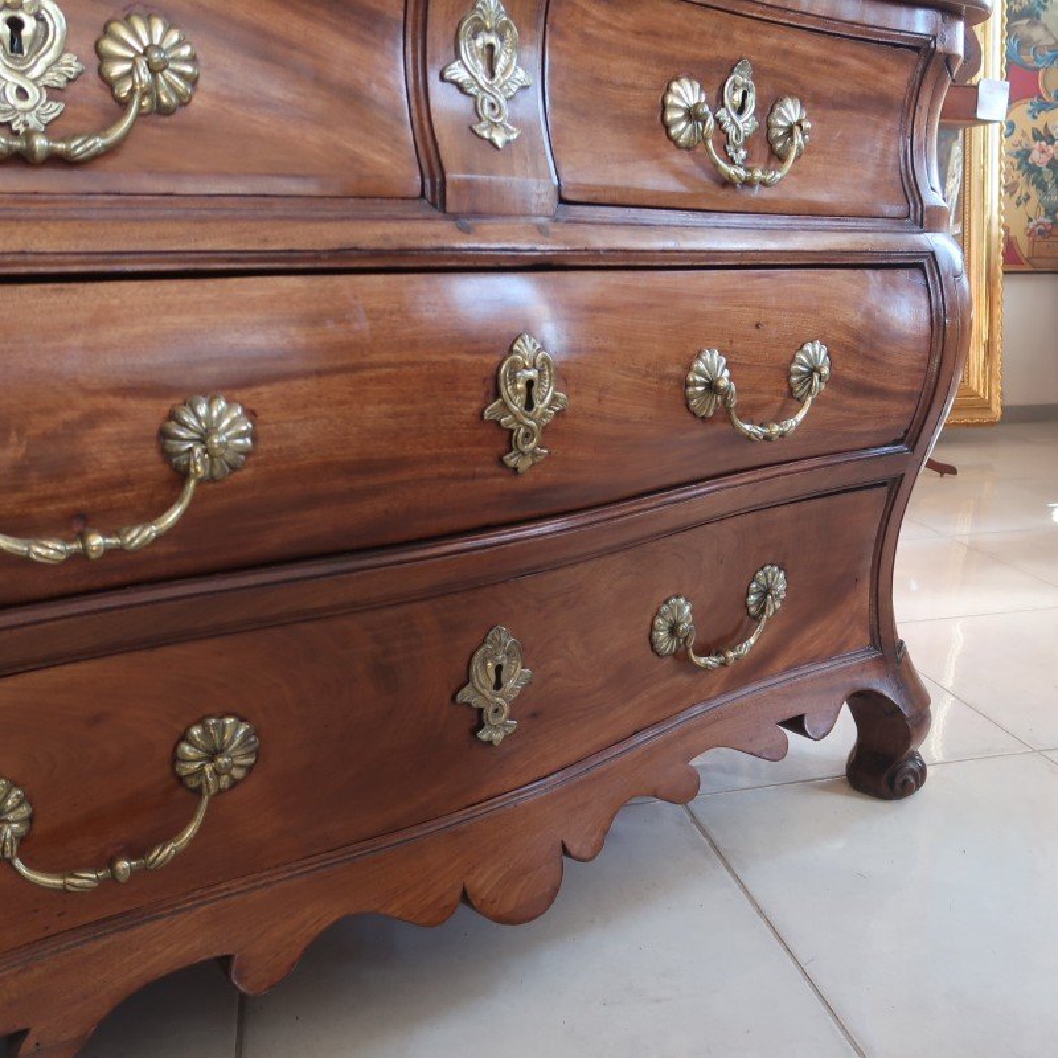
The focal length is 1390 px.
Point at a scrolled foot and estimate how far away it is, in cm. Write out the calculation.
Location: (889, 737)
Edge pixels: (881, 800), (902, 651)
Apparent size = √((902 − 881)² + (800 − 651)²) = 150 px
True size ≈ 12.6 cm
Depth = focal length × true size / apparent size = 1390 × 12.6 / 150 = 116.8 cm
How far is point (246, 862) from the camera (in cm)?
81.5
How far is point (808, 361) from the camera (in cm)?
94.3
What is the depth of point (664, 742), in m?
0.976
